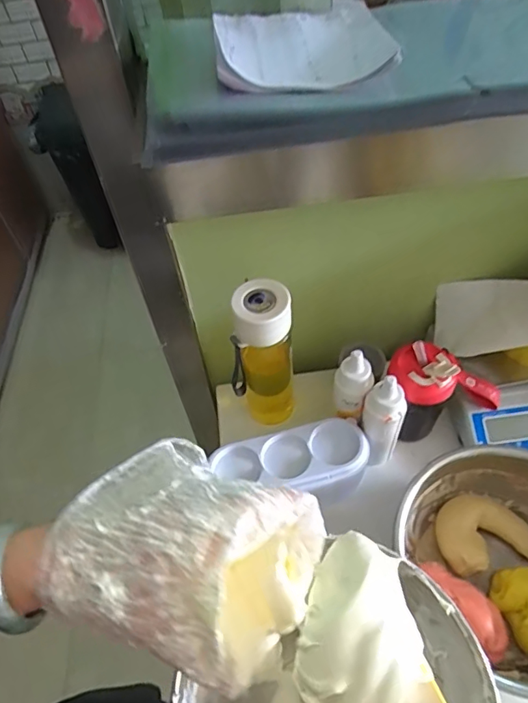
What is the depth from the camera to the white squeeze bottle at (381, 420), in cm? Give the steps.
Edge pixels: (394, 376), (369, 464)
Real size across the view ~ 12.0 cm
Size in the image = sqrt((394 - 369)**2 + (464 - 376)**2) = 91 px
Focal length ~ 500 px
Depth = focal length * real size / size in the image = 500 * 12.0 / 91 = 65.9 cm
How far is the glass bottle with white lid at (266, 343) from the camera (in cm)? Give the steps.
Edge pixels: (260, 278), (263, 424)
Real size across the view ~ 20.4 cm
Size in the image = sqrt((263 - 260)**2 + (424 - 278)**2) = 146 px
Depth = focal length * real size / size in the image = 500 * 20.4 / 146 = 69.9 cm
